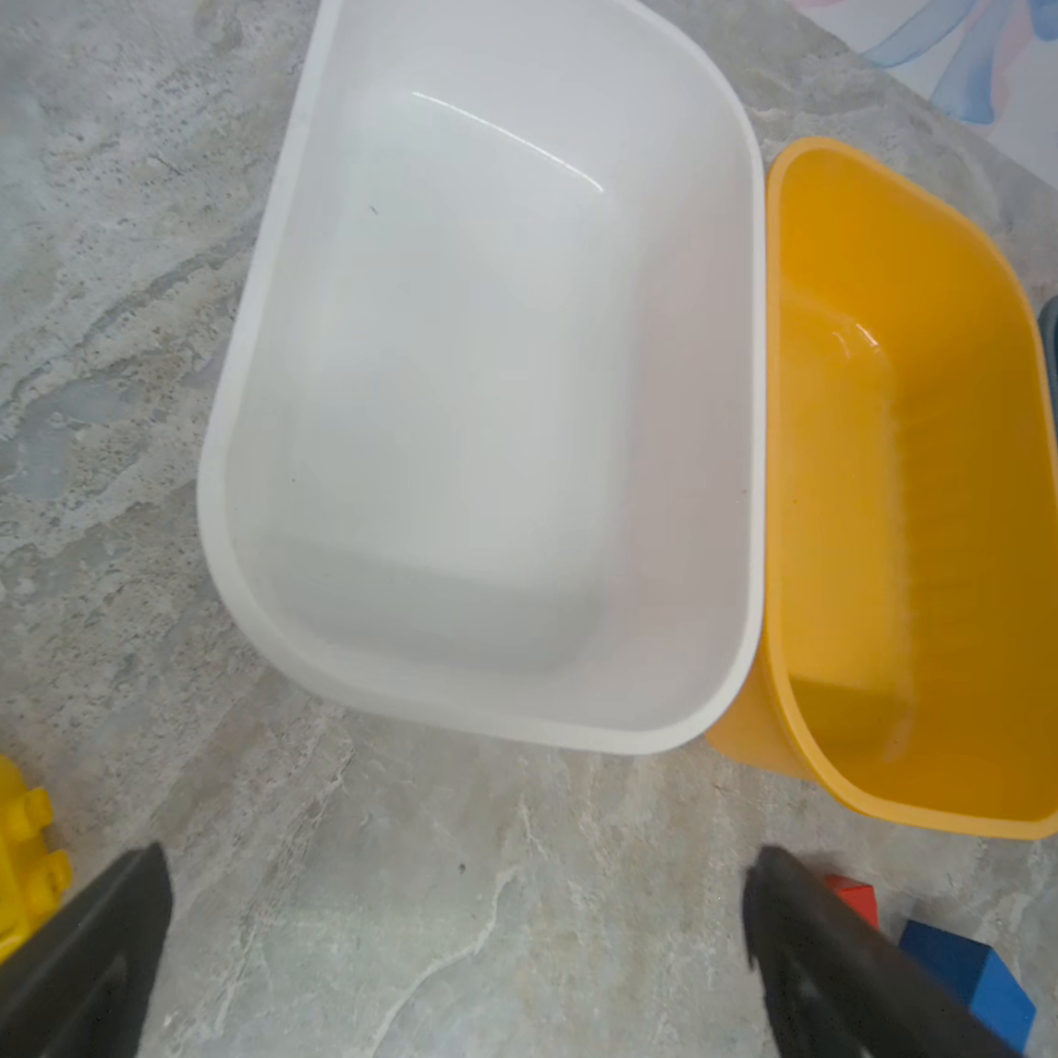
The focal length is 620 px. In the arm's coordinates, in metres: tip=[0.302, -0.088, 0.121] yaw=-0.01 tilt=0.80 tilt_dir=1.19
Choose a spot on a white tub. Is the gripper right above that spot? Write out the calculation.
White tub: pixel (484, 467)
Where the gripper would land: (325, 793)
Gap right in the picture ≈ 0.054 m
Gap up in the picture ≈ 0.106 m
Picture right, in the arm's axes = (cos(yaw), sin(yaw)) = (cos(-0.01), sin(-0.01)) = (1.000, -0.010)
Picture up, in the arm's axes = (-sin(yaw), cos(yaw)) = (0.010, 1.000)
Move = gap right * picture right + gap up * picture up = 0.054 * (1.000, -0.010) + 0.106 * (0.010, 1.000) = (0.055, 0.105) m
New position = tip + move = (0.302, -0.088) + (0.055, 0.105) = (0.357, 0.017) m
Distance to move = sqrt(0.055^2 + 0.105^2) = 0.119 m
Lined up (within 0.02 m)? 0.119 >= 0.02, so no
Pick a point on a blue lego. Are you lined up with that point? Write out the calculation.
Blue lego: pixel (959, 959)
Where the gripper would land: (325, 793)
Gap right in the picture ≈ 0.250 m
Gap up in the picture ≈ -0.068 m
Picture right, in the arm's axes = (cos(yaw), sin(yaw)) = (cos(-0.01), sin(-0.01)) = (1.000, -0.010)
Picture up, in the arm's axes = (-sin(yaw), cos(yaw)) = (0.010, 1.000)
Move = gap right * picture right + gap up * picture up = 0.250 * (1.000, -0.010) + (-0.068) * (0.010, 1.000) = (0.249, -0.071) m
New position = tip + move = (0.302, -0.088) + (0.249, -0.071) = (0.551, -0.159) m
Distance to move = sqrt(0.249^2 + (-0.071)^2) = 0.259 m
Lined up (within 0.02 m)? 0.259 >= 0.02, so no
